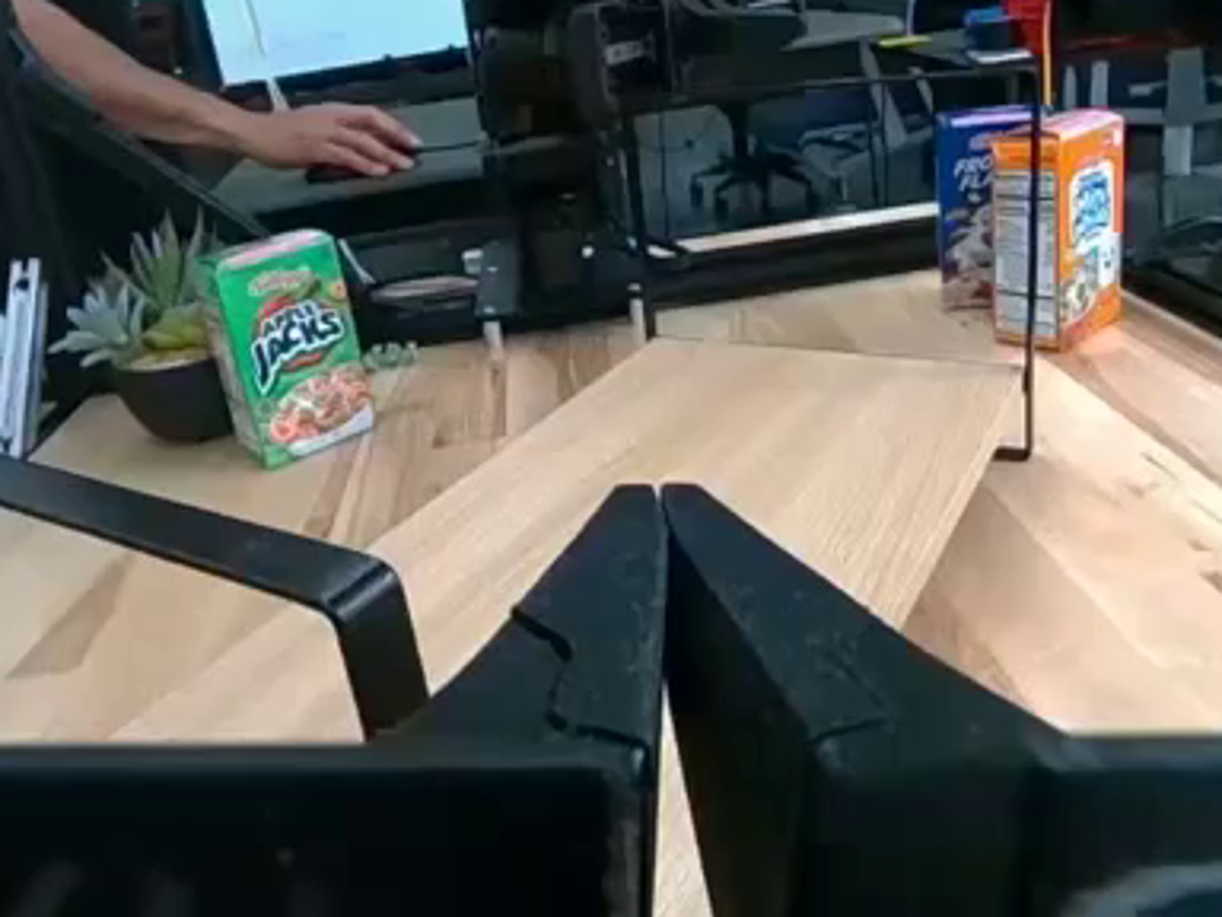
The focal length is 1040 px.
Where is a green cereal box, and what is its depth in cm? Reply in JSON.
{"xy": [284, 342], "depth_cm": 59.3}
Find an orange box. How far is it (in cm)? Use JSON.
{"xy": [1083, 135], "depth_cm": 56.2}
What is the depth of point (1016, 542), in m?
0.426
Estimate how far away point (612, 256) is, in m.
0.773
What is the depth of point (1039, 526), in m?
0.434
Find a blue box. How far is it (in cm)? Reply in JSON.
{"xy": [965, 128], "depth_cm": 64.0}
